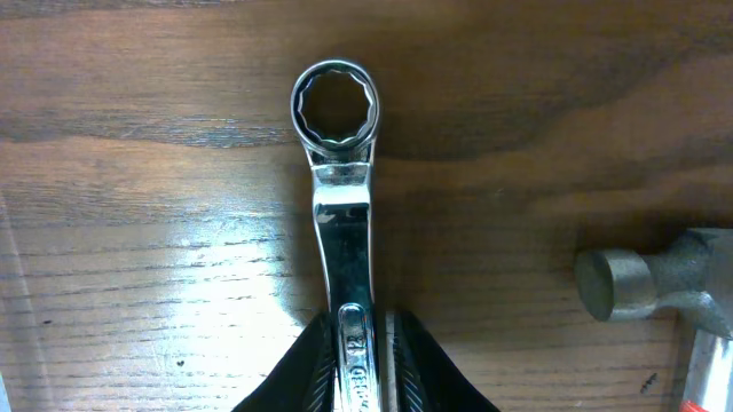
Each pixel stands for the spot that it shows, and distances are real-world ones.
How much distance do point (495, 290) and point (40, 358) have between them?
4.95 inches

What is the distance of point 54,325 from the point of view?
0.100 meters

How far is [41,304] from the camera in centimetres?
9.8

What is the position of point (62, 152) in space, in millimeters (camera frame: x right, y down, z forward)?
(-71, -12, 87)

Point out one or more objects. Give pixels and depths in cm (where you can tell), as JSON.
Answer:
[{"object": "table", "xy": [136, 229], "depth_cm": 9.2}, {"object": "ring spanner", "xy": [343, 229]}]

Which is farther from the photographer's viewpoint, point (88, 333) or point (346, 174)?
point (88, 333)

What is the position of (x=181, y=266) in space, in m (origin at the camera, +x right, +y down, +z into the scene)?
(-0.046, 0.016, 0.094)

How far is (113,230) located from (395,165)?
0.072m

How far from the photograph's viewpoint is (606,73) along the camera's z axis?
7.9cm

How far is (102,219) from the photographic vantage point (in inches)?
3.60

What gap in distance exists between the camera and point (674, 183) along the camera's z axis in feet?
0.279

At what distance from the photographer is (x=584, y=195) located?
3.40 inches

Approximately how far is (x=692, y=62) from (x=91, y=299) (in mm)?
154

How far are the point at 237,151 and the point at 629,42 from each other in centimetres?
8.8

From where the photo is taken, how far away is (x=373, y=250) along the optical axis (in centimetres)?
9.2

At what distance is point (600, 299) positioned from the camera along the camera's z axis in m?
0.080
